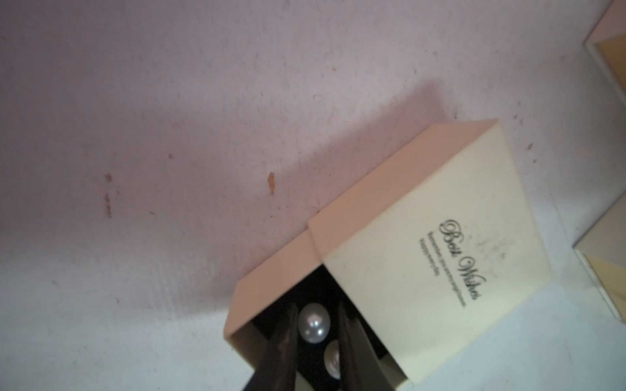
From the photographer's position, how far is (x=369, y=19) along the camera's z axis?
0.093 meters

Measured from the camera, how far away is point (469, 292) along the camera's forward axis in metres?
0.097

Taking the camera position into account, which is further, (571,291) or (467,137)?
(571,291)

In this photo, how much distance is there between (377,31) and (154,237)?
13.0 centimetres

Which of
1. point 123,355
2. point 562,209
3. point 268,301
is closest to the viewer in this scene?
point 268,301

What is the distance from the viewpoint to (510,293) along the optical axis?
101 millimetres

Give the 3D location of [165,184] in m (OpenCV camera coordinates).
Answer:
(-0.064, -0.003, 0.094)

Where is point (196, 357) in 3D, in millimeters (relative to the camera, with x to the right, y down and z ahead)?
(-61, 80, 113)

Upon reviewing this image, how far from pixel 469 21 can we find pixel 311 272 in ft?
0.418

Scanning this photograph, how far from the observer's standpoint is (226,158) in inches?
3.76

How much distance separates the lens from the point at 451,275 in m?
0.093

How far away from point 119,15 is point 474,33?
14.9 centimetres

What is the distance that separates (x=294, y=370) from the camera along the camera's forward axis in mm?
73

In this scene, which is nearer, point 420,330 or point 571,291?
point 420,330

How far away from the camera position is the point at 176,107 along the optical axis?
8.8 centimetres

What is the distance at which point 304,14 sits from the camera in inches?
3.50

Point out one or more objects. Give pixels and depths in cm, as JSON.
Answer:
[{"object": "earrings", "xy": [313, 323], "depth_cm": 8.9}, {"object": "drawer", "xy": [268, 280], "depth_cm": 9.4}]

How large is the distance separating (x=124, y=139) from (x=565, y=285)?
27.1cm
